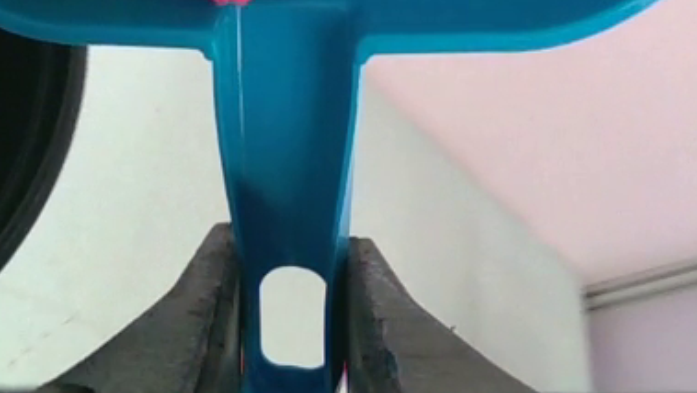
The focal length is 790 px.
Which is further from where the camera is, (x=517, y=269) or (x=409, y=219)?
(x=517, y=269)

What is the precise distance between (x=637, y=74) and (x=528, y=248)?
0.302 m

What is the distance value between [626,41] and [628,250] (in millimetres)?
384

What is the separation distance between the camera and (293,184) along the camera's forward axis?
0.119 metres

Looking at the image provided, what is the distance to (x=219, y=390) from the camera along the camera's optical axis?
77 millimetres

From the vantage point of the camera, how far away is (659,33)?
760mm

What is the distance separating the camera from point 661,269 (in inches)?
43.17

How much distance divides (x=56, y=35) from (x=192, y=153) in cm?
50.2

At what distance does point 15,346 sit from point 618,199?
74.9 cm

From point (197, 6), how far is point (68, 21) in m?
0.018

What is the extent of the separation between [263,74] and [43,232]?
408mm

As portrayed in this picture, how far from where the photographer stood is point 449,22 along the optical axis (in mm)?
107

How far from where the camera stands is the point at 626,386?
1073 mm

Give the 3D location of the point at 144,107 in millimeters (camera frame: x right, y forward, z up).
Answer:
(-151, 575, 66)

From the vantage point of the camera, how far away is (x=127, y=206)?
0.536 metres

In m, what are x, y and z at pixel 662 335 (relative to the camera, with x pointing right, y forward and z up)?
(0.416, 1.077, -0.183)

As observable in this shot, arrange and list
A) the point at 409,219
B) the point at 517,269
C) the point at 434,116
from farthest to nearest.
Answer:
the point at 517,269 > the point at 434,116 > the point at 409,219

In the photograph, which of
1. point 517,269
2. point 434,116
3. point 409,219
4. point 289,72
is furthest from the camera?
point 517,269

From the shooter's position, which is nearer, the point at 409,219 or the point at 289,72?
the point at 289,72

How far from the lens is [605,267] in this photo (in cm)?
110.6

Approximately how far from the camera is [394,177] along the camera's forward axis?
823 millimetres

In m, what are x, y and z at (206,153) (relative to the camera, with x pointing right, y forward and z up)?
(-0.112, 0.616, 0.034)

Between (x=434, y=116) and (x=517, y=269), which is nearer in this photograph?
(x=434, y=116)
